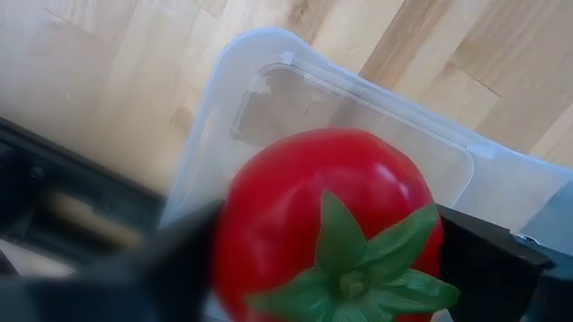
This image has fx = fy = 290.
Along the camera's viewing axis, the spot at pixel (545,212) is 22.8 cm out.
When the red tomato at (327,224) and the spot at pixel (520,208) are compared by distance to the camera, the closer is the red tomato at (327,224).
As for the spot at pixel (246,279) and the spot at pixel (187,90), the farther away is the spot at pixel (187,90).
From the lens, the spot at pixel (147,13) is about 17.7 cm away.
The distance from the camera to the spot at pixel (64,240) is 20.5 cm.
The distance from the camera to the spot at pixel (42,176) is 18.4 cm.
